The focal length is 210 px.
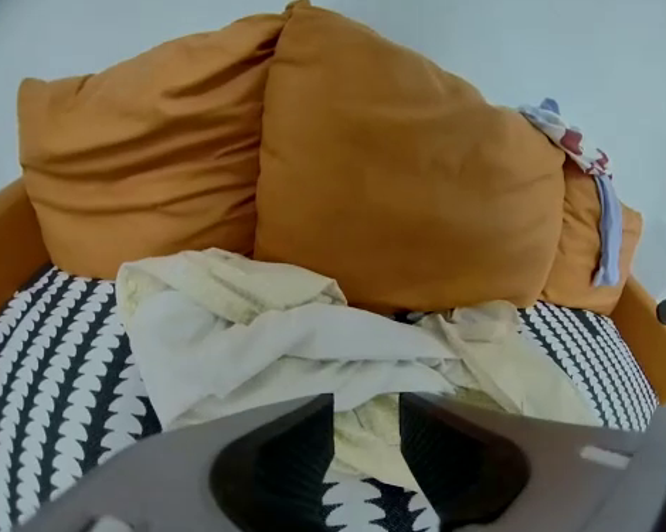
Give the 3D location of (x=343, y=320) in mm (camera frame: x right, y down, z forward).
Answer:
(7, 39, 150)

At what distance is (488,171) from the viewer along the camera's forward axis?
0.178 metres

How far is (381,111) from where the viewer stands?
0.151m

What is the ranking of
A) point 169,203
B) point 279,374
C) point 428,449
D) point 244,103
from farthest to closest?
point 169,203
point 244,103
point 279,374
point 428,449

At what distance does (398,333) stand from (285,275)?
104 millimetres

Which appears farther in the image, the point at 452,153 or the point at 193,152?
the point at 193,152

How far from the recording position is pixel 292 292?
6.24 inches

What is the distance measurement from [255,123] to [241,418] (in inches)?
9.52

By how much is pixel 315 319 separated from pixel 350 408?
0.221ft

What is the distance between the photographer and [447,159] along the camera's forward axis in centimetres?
16.8

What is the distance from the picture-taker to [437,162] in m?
0.167

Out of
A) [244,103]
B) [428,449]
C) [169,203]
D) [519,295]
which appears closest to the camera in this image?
[428,449]

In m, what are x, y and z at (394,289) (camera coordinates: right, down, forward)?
(0.061, 0.023, 0.203)

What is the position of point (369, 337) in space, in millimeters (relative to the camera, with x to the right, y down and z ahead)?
(26, 53, 150)

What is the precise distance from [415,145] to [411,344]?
171 millimetres

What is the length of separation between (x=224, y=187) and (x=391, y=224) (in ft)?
0.598

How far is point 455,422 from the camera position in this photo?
2.05 inches

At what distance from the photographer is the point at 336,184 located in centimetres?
16.5

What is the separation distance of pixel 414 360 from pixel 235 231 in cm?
23.3

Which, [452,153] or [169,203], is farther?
[169,203]

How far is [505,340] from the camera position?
20.4 centimetres

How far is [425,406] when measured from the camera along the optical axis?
0.068 metres
